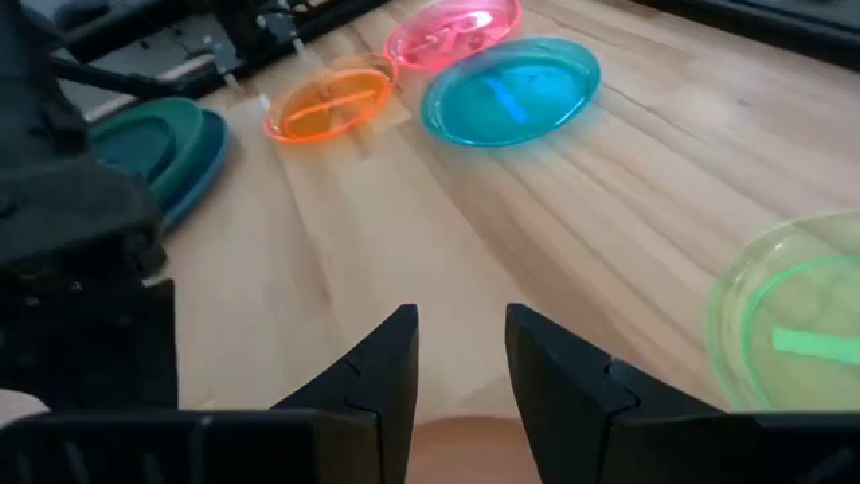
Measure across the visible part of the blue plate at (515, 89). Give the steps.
Actual span ≈ 15.9 cm
Edge pixels: (423, 122), (597, 64)
Span in the image = sqrt((597 - 423)^2 + (122 - 64)^2) = 183 px
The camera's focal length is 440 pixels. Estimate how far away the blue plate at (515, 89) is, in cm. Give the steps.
Depth = focal length * actual span / span in the image = 440 * 15.9 / 183 = 38.2 cm
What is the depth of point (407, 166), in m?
0.378
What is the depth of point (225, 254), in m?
0.374
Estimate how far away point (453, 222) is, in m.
0.318
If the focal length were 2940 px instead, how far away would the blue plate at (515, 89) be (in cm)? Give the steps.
Depth = focal length * actual span / span in the image = 2940 * 15.9 / 183 = 255.4 cm
